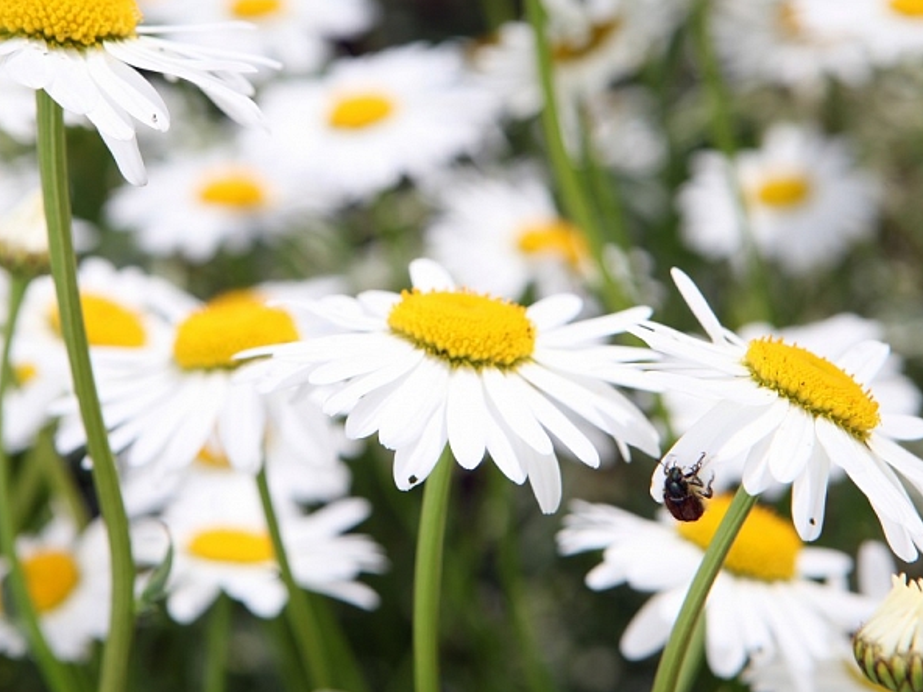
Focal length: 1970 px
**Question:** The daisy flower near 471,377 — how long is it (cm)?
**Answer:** I make the daisy flower near 471,377 about 5.7 cm.

